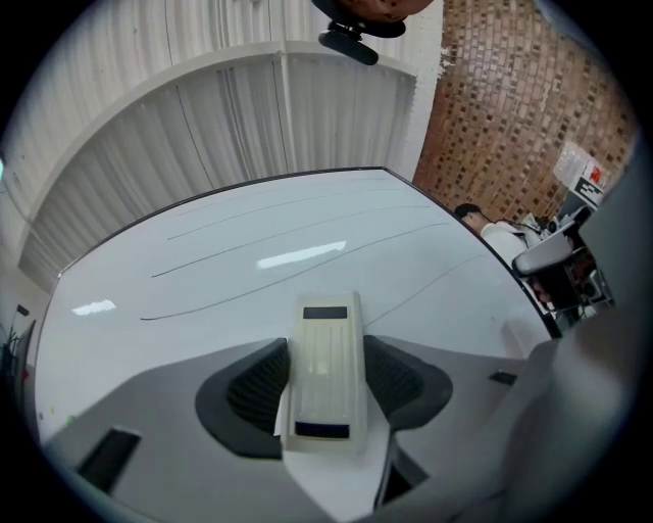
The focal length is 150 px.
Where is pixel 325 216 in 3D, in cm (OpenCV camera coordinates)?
(-0.1, -7.6, 26.4)

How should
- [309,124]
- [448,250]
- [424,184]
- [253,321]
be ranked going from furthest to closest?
[424,184] → [309,124] → [448,250] → [253,321]

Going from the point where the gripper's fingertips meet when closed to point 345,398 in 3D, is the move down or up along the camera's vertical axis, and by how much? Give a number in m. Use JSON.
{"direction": "down", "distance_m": 0.032}

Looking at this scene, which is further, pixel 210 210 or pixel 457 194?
pixel 457 194

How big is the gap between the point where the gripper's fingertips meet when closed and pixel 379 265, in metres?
0.082

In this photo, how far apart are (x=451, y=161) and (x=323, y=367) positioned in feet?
6.521

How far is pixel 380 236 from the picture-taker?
232 mm

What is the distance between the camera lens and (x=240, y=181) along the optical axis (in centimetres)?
138.0

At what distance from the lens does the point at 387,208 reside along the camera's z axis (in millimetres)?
289

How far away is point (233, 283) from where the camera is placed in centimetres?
17.1

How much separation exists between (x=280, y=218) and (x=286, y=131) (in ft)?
5.021

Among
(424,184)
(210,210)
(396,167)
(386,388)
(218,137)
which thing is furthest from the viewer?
(396,167)

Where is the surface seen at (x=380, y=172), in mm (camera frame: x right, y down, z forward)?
(170, -275, 436)

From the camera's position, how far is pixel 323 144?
1.466 metres

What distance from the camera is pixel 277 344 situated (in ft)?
0.275

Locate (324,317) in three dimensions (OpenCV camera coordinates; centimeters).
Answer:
(-0.1, 4.0, 10.3)

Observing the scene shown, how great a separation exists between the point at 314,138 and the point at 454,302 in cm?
182.9

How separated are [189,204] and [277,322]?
39.8 centimetres

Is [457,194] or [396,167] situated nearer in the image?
[457,194]

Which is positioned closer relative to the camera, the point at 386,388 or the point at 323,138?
the point at 386,388

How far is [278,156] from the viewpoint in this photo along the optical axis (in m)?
1.372

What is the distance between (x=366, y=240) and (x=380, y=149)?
7.282 ft

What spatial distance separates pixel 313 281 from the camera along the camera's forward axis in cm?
14.9

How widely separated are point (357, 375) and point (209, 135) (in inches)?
69.24

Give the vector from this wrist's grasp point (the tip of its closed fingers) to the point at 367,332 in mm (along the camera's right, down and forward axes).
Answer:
(28, 10, 14)

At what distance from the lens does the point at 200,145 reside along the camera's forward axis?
0.944 m

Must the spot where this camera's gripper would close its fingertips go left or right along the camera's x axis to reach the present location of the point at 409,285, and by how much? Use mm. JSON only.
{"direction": "right", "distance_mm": 77}
